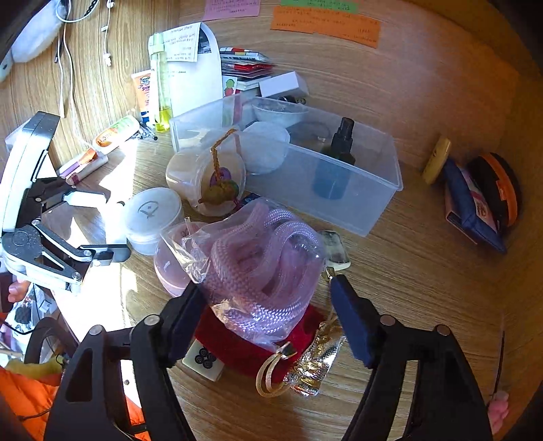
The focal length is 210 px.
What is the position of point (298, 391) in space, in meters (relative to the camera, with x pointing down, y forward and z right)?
(0.104, 0.100, 0.019)

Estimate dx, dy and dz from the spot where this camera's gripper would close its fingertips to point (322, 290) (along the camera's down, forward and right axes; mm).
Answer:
(18, 37, 45)

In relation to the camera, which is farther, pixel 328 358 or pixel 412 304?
pixel 412 304

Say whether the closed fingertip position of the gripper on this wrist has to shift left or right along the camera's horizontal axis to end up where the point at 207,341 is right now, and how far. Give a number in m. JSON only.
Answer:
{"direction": "left", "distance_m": 0.039}

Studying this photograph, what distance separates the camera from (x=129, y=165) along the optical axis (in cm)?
27.7

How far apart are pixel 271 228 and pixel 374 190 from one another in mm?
97

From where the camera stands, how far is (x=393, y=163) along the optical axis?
190 mm

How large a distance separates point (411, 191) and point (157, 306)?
0.379 meters

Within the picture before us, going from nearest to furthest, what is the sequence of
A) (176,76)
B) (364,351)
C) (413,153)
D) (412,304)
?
(364,351), (412,304), (176,76), (413,153)

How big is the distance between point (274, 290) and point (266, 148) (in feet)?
0.431

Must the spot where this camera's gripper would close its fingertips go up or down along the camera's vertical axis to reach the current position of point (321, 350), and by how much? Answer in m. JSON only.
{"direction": "down", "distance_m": 0.043}

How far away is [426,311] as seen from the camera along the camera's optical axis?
15.0 cm

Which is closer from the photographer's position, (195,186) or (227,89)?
(195,186)

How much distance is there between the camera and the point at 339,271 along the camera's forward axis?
180 millimetres

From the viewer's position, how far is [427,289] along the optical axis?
0.166 m

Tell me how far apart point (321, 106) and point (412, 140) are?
0.200m

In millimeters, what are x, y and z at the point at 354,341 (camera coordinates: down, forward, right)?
(49, 73, 36)

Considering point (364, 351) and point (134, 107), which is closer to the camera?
point (364, 351)

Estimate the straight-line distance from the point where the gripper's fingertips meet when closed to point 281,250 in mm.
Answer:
24

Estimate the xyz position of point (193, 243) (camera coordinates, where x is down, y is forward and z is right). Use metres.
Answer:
(0.011, 0.120, -0.045)

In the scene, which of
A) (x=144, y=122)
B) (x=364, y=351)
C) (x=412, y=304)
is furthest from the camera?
(x=144, y=122)

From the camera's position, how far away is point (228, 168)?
191 millimetres

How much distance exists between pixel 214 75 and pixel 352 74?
0.252 meters

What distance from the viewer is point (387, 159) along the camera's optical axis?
0.222 metres

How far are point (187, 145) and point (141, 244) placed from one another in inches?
5.24

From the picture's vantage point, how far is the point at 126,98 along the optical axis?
12.72 inches

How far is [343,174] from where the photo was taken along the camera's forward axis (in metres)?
0.170
